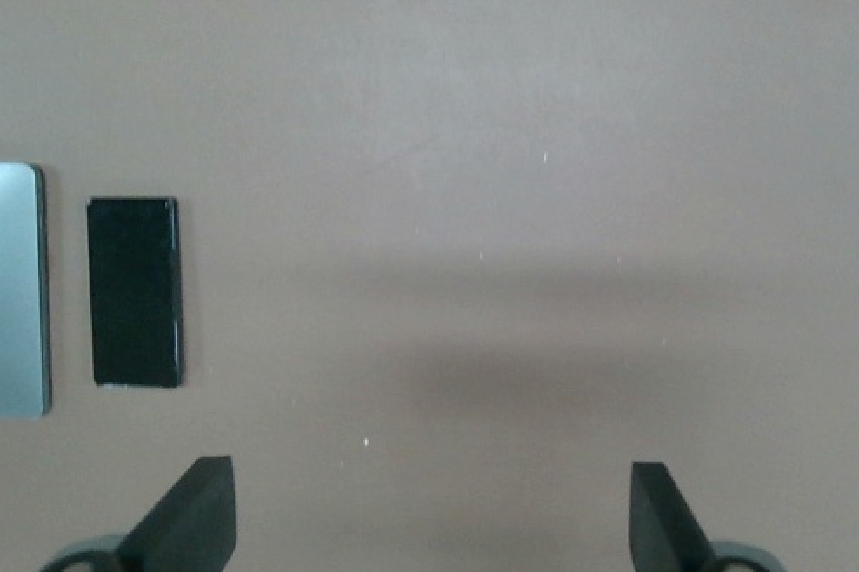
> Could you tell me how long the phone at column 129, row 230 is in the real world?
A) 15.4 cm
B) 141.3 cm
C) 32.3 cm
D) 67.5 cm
A
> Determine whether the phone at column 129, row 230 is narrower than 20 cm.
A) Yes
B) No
A
